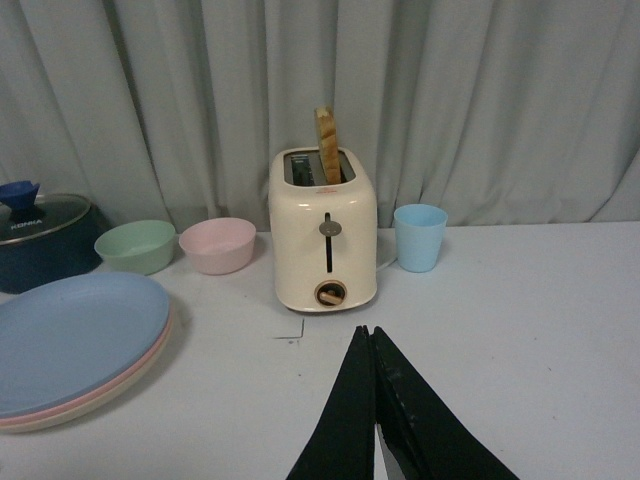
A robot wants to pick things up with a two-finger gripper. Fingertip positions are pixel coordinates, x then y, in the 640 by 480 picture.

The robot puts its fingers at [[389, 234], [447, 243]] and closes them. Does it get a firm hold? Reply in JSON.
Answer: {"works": true}

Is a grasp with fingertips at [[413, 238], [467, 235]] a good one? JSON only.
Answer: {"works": false, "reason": "slips"}

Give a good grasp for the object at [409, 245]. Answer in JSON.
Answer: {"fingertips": [[389, 241], [452, 241]]}

